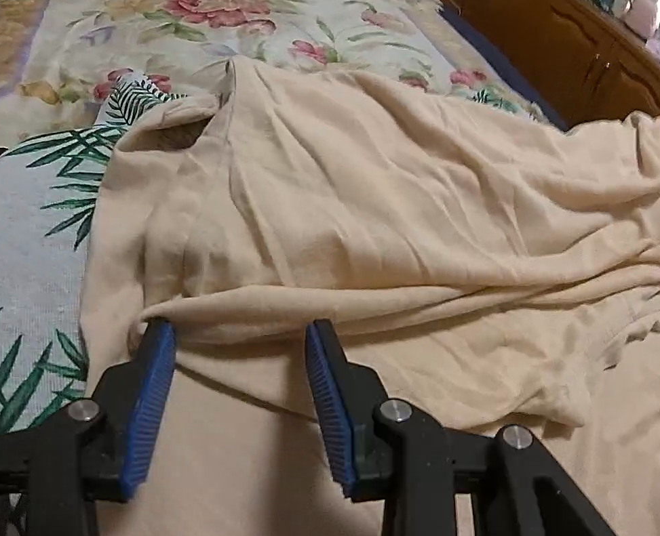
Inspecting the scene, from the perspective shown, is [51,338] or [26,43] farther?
[26,43]

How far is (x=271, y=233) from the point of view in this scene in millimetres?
138

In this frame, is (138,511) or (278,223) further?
(278,223)

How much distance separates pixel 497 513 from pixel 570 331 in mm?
133

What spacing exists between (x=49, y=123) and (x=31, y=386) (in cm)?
53.4

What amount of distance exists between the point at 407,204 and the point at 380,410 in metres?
0.099

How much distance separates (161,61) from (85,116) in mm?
230

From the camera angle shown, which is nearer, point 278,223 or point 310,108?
point 278,223

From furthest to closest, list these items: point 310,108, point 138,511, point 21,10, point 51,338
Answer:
1. point 21,10
2. point 310,108
3. point 51,338
4. point 138,511

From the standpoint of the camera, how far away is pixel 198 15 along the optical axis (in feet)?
2.585

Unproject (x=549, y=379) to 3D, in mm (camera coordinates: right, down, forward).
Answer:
(94, 48, 155)

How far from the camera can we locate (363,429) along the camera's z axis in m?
0.080

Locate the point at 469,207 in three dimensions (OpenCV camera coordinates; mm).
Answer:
(63, -25, 178)

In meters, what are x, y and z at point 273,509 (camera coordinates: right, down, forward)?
(-0.013, 0.071, 0.106)

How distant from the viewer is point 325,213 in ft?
0.484

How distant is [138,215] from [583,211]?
236 millimetres

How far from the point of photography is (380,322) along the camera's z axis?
5.71 inches

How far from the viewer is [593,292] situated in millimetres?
187

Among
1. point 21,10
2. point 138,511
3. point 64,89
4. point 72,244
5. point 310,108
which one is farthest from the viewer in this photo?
point 21,10

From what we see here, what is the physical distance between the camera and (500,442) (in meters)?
0.076

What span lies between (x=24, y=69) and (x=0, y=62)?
62mm

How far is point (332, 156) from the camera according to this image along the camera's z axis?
6.35 inches

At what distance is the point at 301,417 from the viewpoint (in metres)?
0.124
